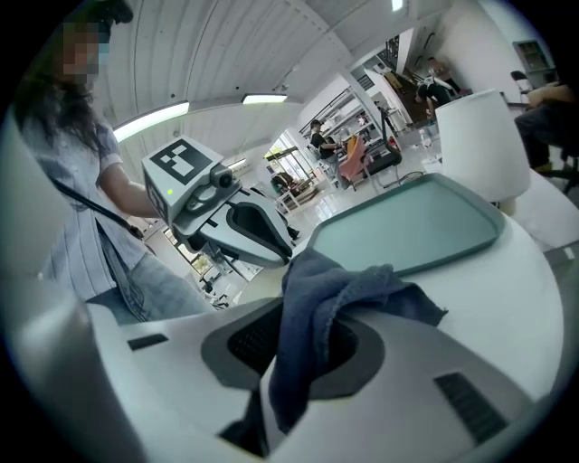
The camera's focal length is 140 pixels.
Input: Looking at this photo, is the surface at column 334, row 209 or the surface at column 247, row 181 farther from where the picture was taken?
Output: the surface at column 247, row 181
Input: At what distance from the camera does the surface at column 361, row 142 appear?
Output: 2.07 m
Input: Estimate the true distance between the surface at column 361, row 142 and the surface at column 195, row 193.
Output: 2.81 m
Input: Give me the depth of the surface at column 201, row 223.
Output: 0.13 m
